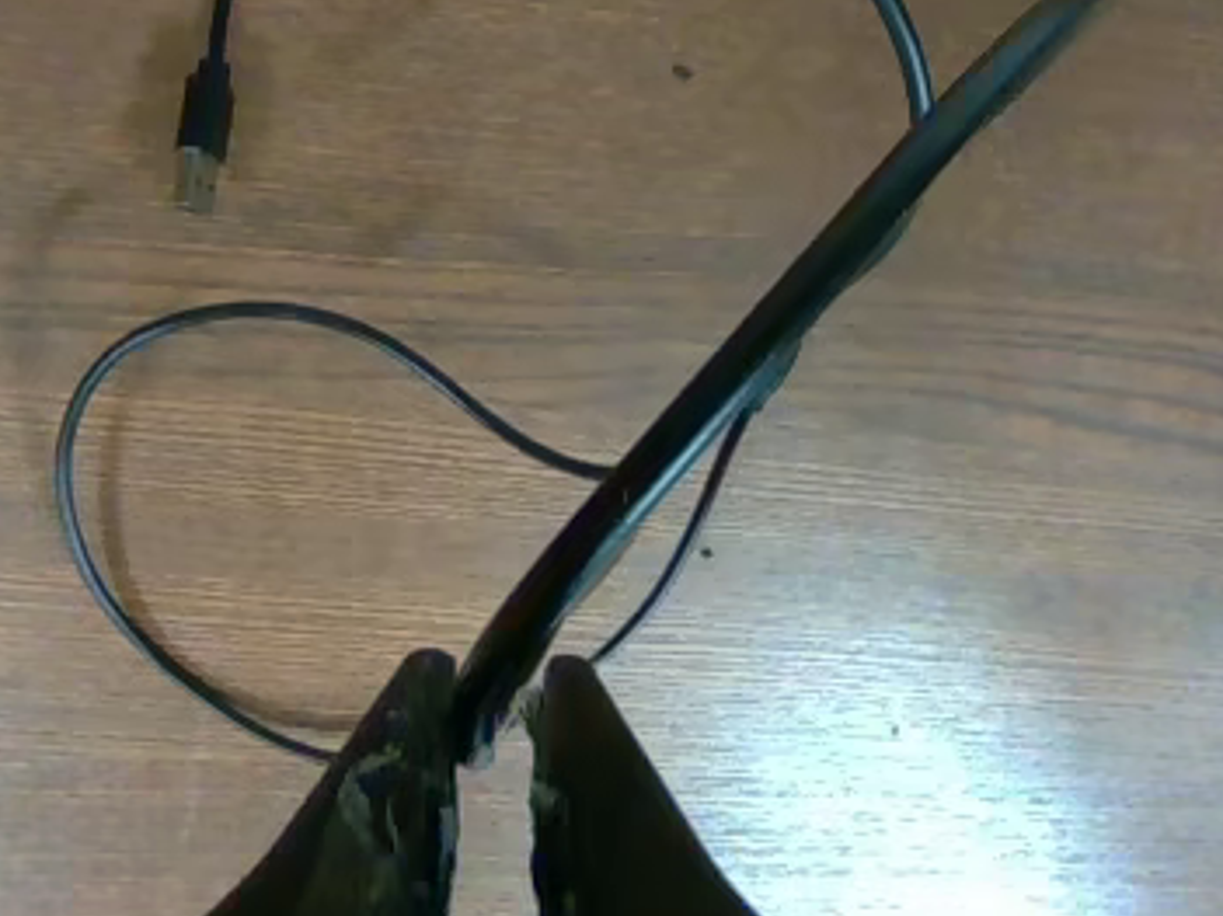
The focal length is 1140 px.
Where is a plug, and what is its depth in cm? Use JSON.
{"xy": [207, 116], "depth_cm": 25.8}
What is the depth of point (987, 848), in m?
0.33
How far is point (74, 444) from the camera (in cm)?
27.0
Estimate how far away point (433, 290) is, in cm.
27.6
